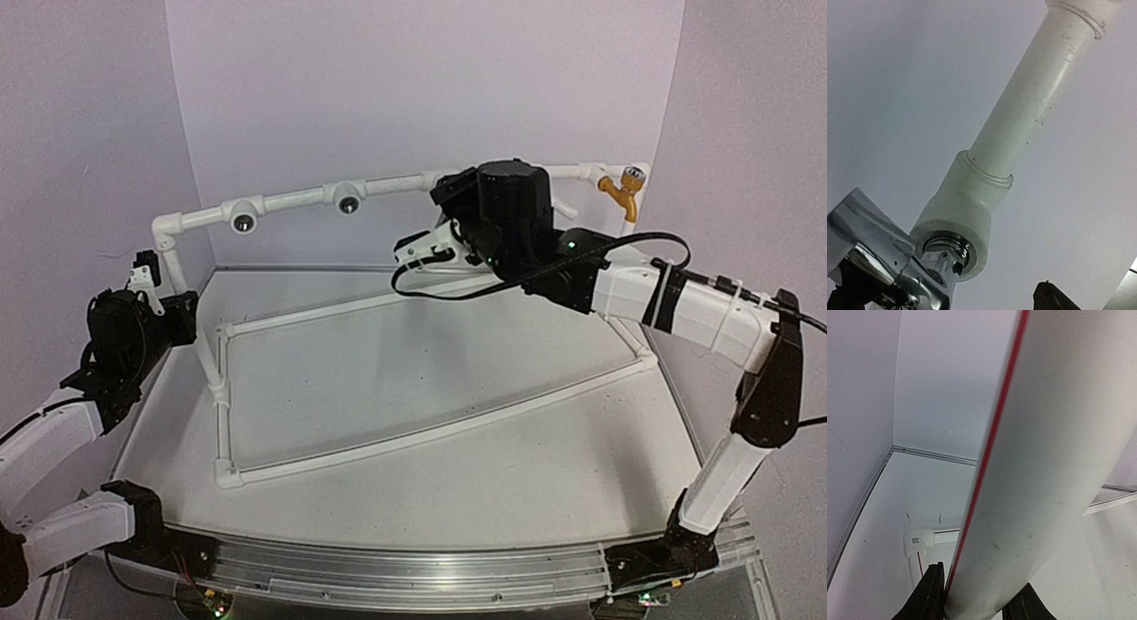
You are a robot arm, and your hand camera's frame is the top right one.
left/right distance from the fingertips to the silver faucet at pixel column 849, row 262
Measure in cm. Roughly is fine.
left 3

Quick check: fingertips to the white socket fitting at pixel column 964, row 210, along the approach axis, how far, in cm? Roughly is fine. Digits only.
5

